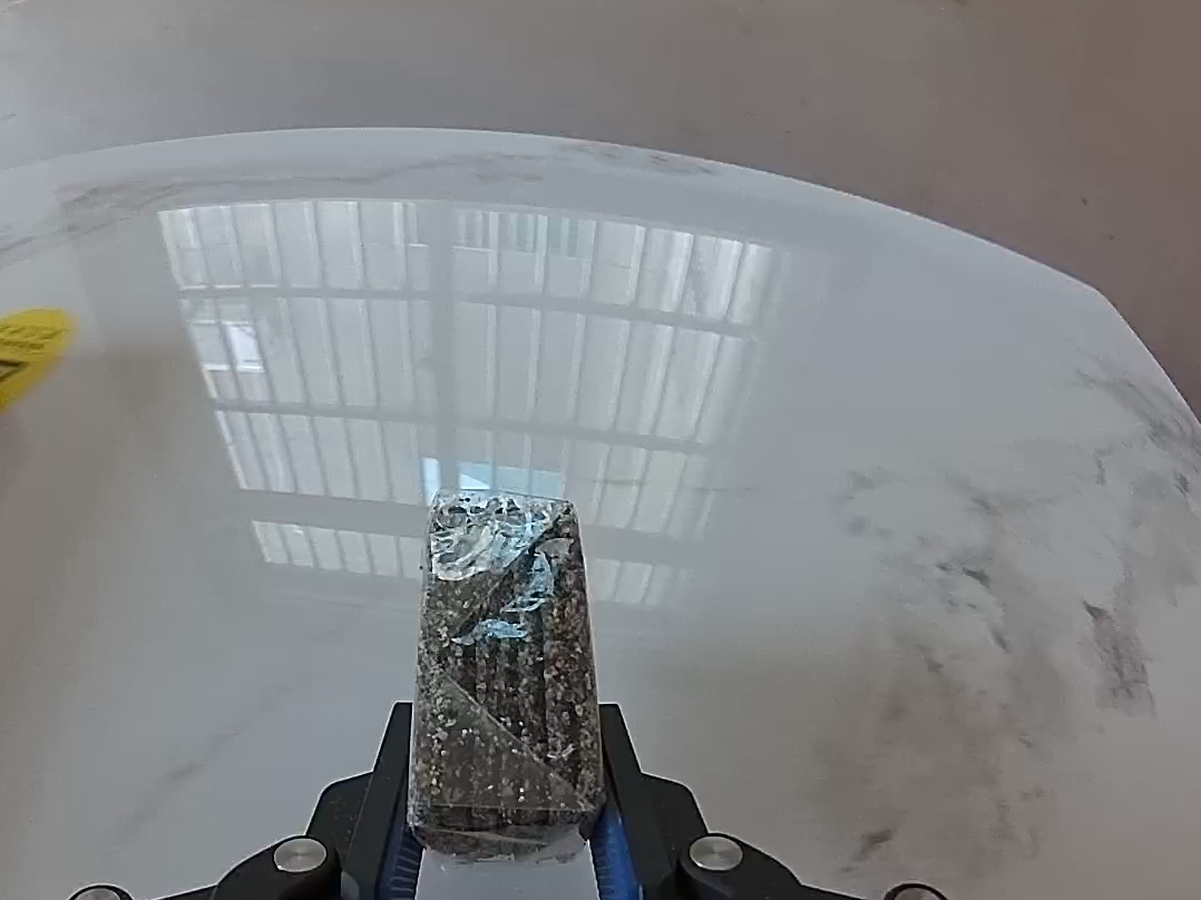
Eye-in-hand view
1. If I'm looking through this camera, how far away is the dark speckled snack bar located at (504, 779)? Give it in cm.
Approximately 9.0 cm
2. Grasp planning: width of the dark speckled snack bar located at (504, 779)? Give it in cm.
Approximately 2.6 cm
